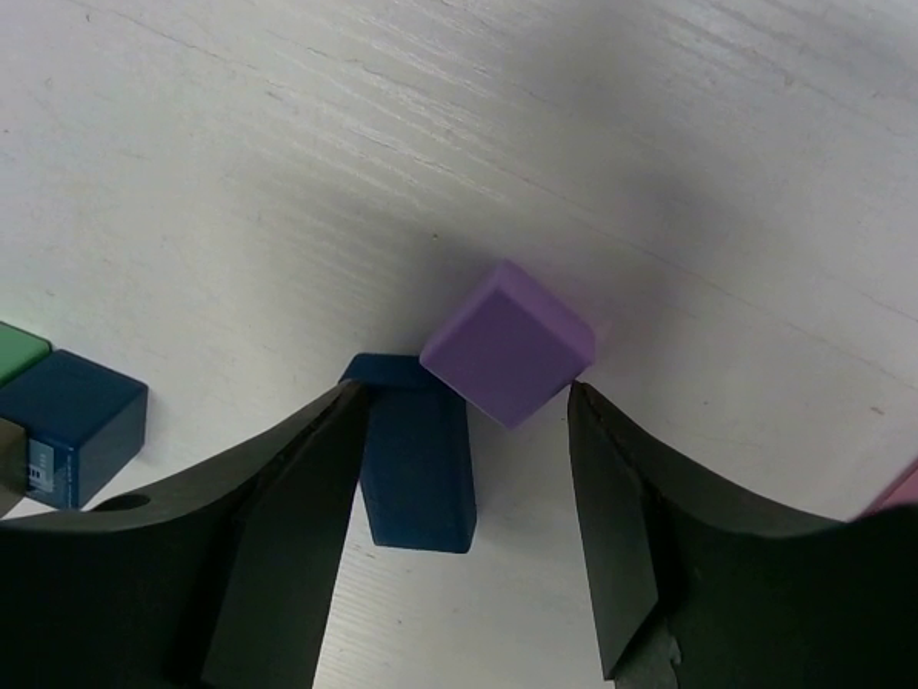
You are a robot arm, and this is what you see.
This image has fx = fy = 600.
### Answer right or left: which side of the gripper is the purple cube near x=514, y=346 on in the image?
Right.

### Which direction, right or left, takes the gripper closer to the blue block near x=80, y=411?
Left.

